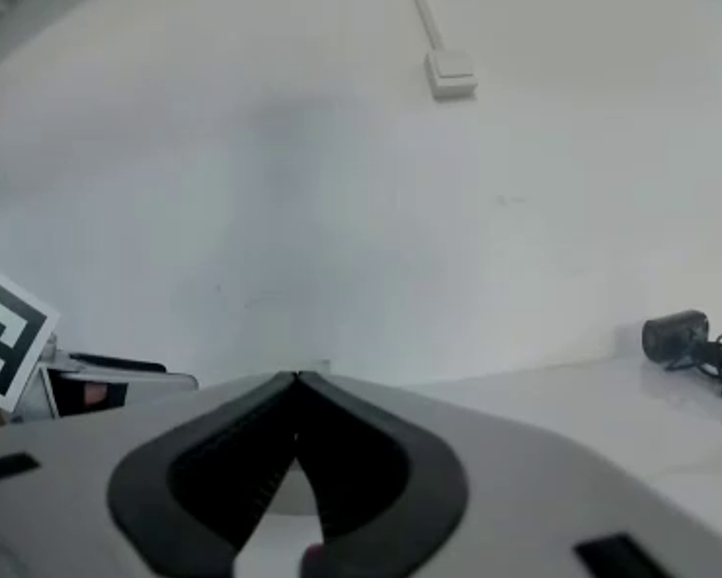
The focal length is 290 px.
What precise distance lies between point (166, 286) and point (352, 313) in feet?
1.297

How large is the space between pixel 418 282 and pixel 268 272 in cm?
27.9

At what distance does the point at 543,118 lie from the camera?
0.519 m

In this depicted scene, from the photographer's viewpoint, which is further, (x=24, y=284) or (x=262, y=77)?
(x=24, y=284)

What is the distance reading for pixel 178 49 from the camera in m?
0.488

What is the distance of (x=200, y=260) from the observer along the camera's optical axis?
0.542 metres

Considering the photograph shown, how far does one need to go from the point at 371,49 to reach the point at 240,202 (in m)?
0.433

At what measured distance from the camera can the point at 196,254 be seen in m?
0.541

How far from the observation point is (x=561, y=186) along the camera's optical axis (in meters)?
0.532

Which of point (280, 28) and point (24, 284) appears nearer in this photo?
point (280, 28)

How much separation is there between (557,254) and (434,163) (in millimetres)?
297

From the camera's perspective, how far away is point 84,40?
1.531 ft

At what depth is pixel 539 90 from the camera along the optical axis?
513mm

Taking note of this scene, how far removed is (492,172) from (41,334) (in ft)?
2.131

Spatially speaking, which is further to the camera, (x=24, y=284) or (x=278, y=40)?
(x=24, y=284)

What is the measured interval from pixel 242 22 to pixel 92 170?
0.558 metres

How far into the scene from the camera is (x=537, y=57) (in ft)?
1.657

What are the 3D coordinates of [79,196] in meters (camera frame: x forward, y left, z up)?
(0.524, 0.732, 0.211)

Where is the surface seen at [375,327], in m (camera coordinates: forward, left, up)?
(0.554, -0.027, -0.069)

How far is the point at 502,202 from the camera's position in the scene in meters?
0.534

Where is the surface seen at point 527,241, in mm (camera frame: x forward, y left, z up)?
(542, -318, 78)
